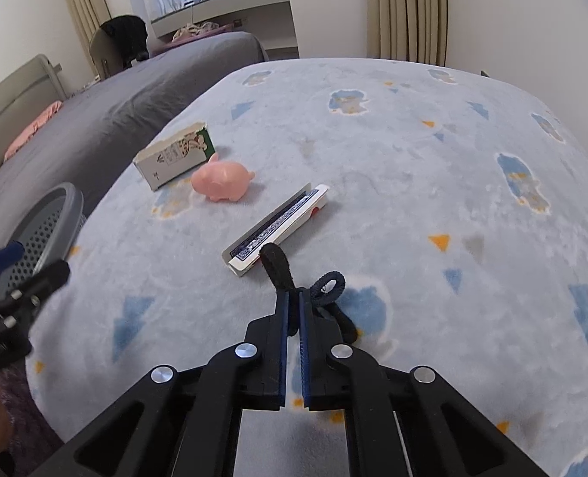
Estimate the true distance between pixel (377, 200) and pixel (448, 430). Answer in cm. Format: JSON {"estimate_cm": 17.3}
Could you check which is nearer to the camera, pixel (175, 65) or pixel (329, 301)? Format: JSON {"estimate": "pixel (329, 301)"}
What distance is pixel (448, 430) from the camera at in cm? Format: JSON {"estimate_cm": 4.4}
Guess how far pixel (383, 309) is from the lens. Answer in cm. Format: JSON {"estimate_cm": 14.4}
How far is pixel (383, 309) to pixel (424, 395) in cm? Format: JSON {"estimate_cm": 8.9}
